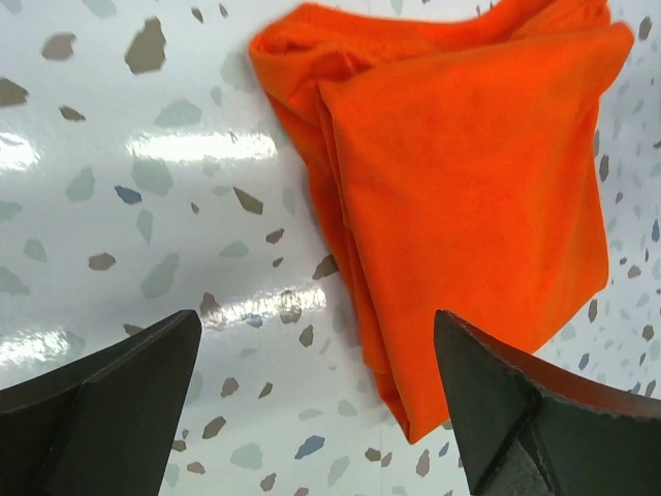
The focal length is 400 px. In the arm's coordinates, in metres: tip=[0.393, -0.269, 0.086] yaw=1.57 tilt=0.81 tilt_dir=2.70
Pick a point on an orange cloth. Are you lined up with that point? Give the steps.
Orange cloth: pixel (441, 136)
Going straight down, the gripper lands at: (264, 282)
Offset right in the image ~ 0.076 m
Offset up in the image ~ 0.074 m
Image right, in the arm's axes = (cos(yaw), sin(yaw)) = (cos(1.57), sin(1.57)) = (0.001, 1.000)
Image up, in the arm's axes = (-sin(yaw), cos(yaw)) = (-1.000, 0.001)
Move = offset right * image right + offset up * image up = 0.076 * (0.001, 1.000) + 0.074 * (-1.000, 0.001) = (-0.074, 0.076) m
Target = tip + move = (0.393, -0.269) + (-0.074, 0.076) = (0.319, -0.193) m
Length of the move = sqrt((-0.074)**2 + 0.076**2) = 0.106 m
Lined up (within 0.02 m)? 0.106 >= 0.02, so no
